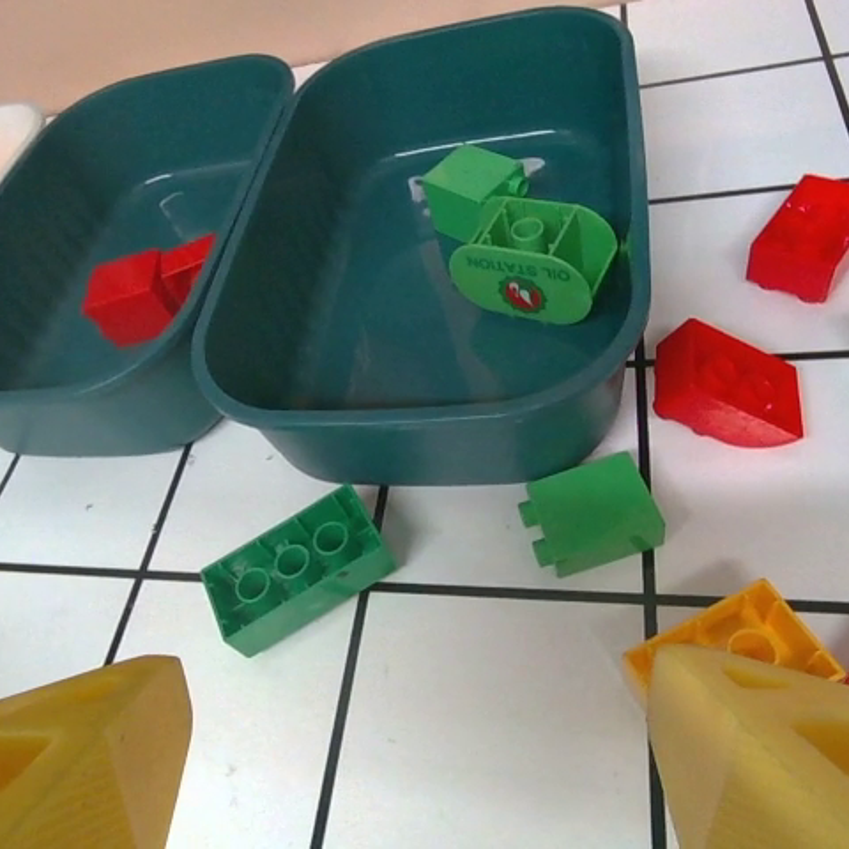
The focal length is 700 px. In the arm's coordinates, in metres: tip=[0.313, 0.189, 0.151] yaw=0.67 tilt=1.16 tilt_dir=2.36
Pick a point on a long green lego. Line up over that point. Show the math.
Long green lego: pixel (298, 570)
Where the gripper would land: (544, 847)
Gap right in the picture ≈ -0.077 m
Gap up in the picture ≈ 0.090 m
Picture right, in the arm's axes = (cos(yaw), sin(yaw)) = (cos(0.67), sin(0.67)) = (0.784, 0.621)
Picture up, in the arm's axes = (-sin(yaw), cos(yaw)) = (-0.621, 0.784)
Move = gap right × picture right + gap up × picture up = -0.077 × (0.784, 0.621) + 0.090 × (-0.621, 0.784) = (-0.116, 0.023) m
New position = tip + move = (0.313, 0.189) + (-0.116, 0.023) = (0.197, 0.212) m
Distance to move = √((-0.116)² + 0.023²) = 0.118 m
Lined up before the move (within 0.02 m)? 0.118 ≥ 0.02, so no
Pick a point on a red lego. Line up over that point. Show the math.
Red lego: pixel (144, 292)
Where the gripper would land: (544, 847)
Gap right in the picture ≈ -0.157 m
Gap up in the picture ≈ 0.237 m
Picture right, in the arm's axes = (cos(yaw), sin(yaw)) = (cos(0.67), sin(0.67)) = (0.784, 0.621)
Picture up, in the arm's axes = (-sin(yaw), cos(yaw)) = (-0.621, 0.784)
Move = gap right × picture right + gap up × picture up = -0.157 × (0.784, 0.621) + 0.237 × (-0.621, 0.784) = (-0.270, 0.088) m
New position = tip + move = (0.313, 0.189) + (-0.270, 0.088) = (0.043, 0.277) m
Distance to move = √((-0.270)² + 0.088²) = 0.284 m
Lined up before the move (within 0.02 m)? 0.284 ≥ 0.02, so no
